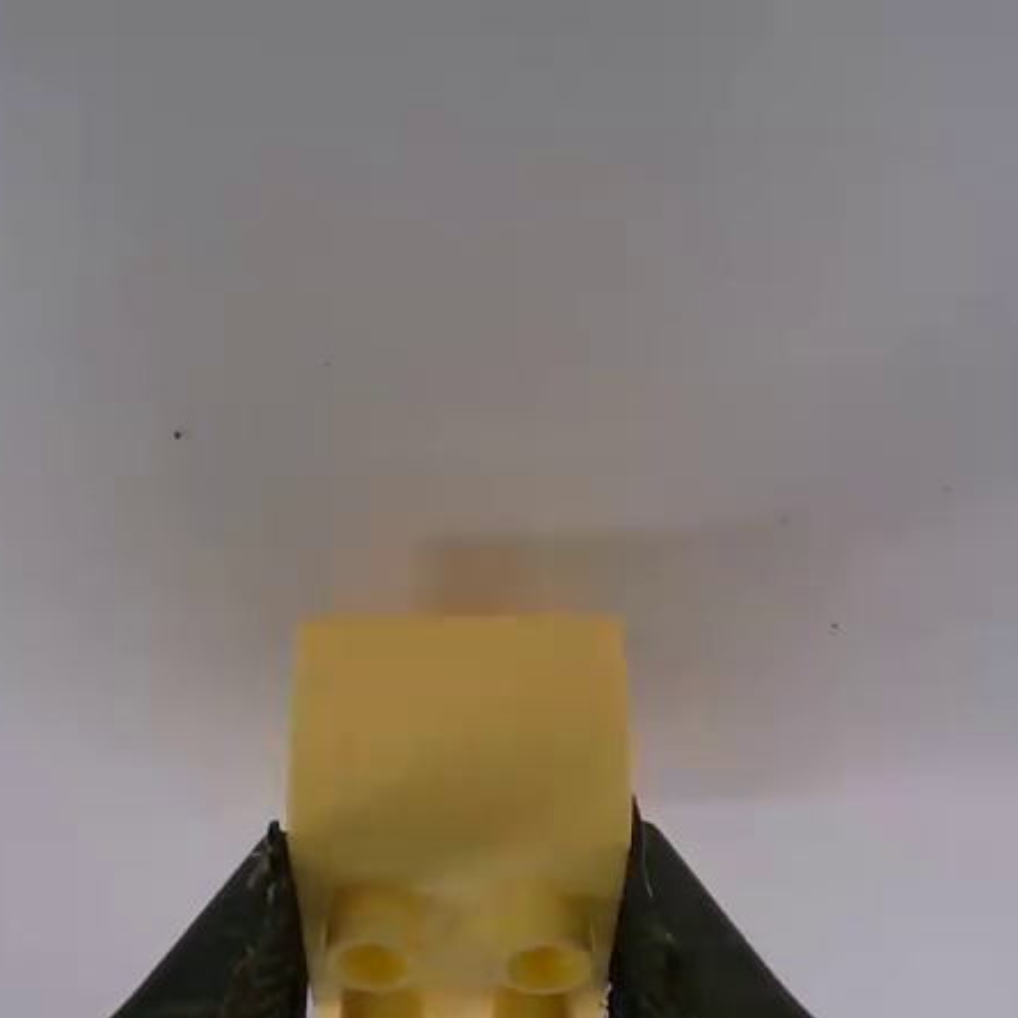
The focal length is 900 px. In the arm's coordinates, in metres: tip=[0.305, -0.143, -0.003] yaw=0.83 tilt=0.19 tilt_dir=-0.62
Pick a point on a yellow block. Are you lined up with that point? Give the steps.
Yellow block: at (460, 756)
Going straight down, the gripper lands at: (431, 881)
Error right in the picture ~ 0.003 m
Error up in the picture ~ 0.019 m
Picture right, in the arm's axes = (cos(yaw), sin(yaw)) = (cos(0.83), sin(0.83)) = (0.675, 0.738)
Picture up, in the arm's axes = (-sin(yaw), cos(yaw)) = (-0.738, 0.675)
Move = error right * picture right + error up * picture up = 0.003 * (0.675, 0.738) + 0.019 * (-0.738, 0.675) = (-0.012, 0.015) m
Goal = tip + move = (0.305, -0.143) + (-0.012, 0.015) = (0.293, -0.128) m
Distance to move = sqrt((-0.012)**2 + 0.015**2) = 0.019 m
Lined up (within 0.02 m)? 0.019 < 0.02, so yes
